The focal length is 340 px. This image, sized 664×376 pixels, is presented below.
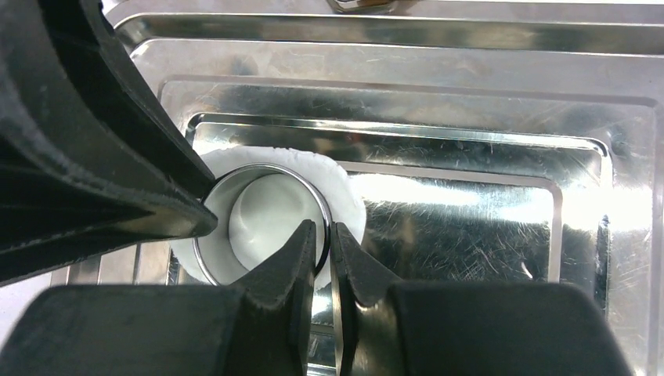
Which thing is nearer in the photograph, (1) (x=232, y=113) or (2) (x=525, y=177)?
(2) (x=525, y=177)

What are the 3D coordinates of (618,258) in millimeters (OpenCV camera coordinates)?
(137, 34, 160)

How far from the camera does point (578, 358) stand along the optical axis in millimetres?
30

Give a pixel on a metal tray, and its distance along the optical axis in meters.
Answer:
[470,219], 0.170 meters

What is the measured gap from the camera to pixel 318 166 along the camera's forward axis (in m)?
0.165

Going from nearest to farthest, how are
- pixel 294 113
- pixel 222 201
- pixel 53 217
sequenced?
1. pixel 53 217
2. pixel 222 201
3. pixel 294 113

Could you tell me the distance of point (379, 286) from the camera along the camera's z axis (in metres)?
0.079

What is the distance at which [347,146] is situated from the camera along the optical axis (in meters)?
0.181

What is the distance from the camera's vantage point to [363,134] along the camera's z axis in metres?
0.181

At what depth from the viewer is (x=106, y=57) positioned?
0.283ft

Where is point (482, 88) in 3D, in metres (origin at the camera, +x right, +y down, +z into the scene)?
(0.079, -0.051, 0.175)

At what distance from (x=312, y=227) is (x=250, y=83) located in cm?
9.9

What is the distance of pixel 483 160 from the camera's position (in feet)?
0.563

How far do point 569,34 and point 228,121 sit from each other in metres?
0.186

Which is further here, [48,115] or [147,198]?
[147,198]

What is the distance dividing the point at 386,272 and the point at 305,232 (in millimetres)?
46

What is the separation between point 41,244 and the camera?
0.101 meters

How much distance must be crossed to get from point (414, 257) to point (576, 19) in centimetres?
14.8
